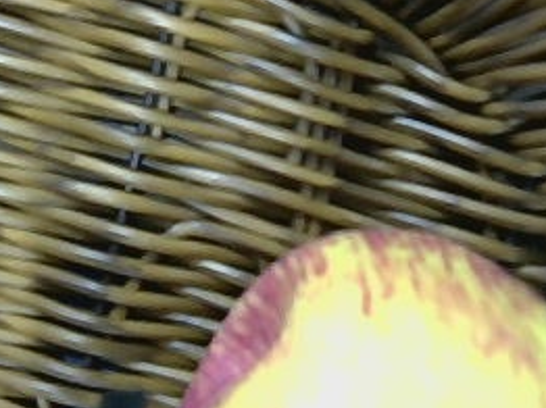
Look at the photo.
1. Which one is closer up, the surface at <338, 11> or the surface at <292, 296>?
From the camera's viewpoint, the closer of the surface at <338, 11> and the surface at <292, 296> is the surface at <292, 296>.
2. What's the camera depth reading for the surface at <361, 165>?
Relative to the camera, the surface at <361, 165> sits at a depth of 16.4 centimeters.
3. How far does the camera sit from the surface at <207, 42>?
Relative to the camera, the surface at <207, 42> sits at a depth of 15.8 centimeters.
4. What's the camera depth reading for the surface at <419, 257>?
The image puts the surface at <419, 257> at a depth of 12.3 centimeters.
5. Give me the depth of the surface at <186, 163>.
The surface at <186, 163> sits 16.3 centimeters from the camera.
